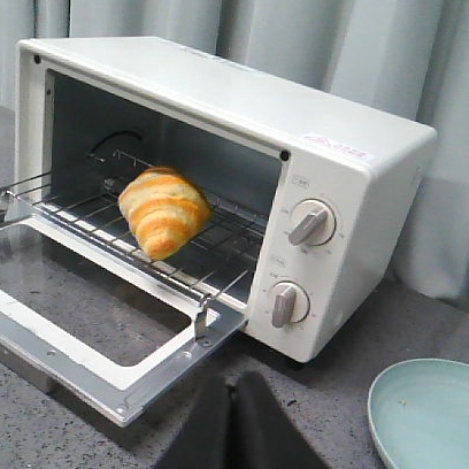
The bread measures 7.3 centimetres across.
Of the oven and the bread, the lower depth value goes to the oven.
